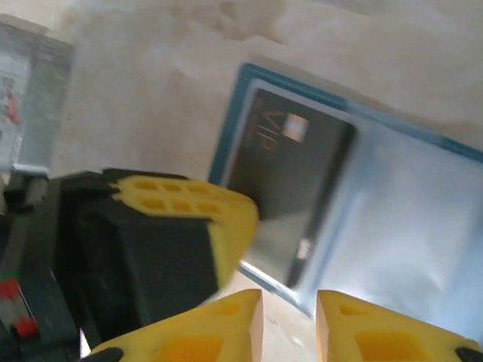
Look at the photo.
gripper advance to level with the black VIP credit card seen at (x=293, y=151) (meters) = 0.095
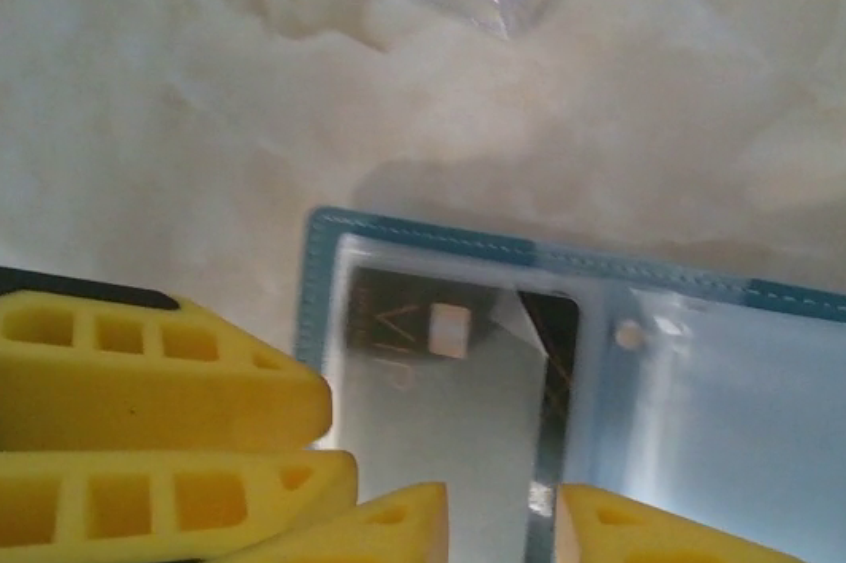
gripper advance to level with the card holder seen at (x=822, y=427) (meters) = 0.021
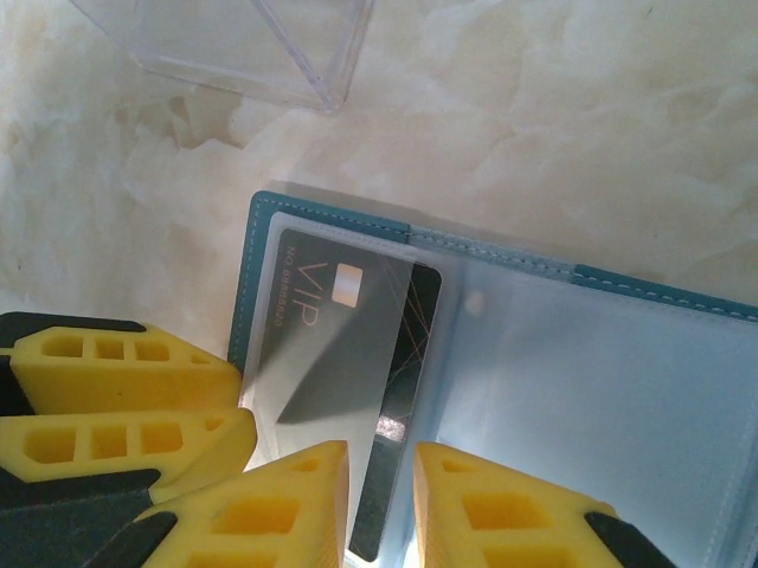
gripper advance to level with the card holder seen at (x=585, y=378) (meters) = 0.022
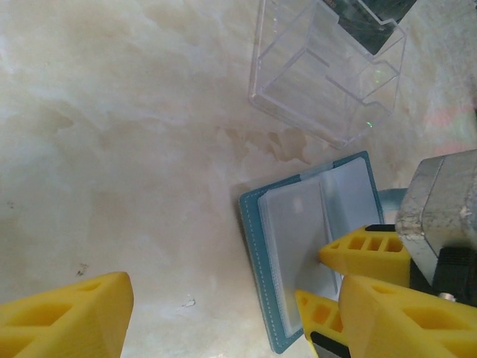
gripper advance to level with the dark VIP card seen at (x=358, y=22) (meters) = 0.180
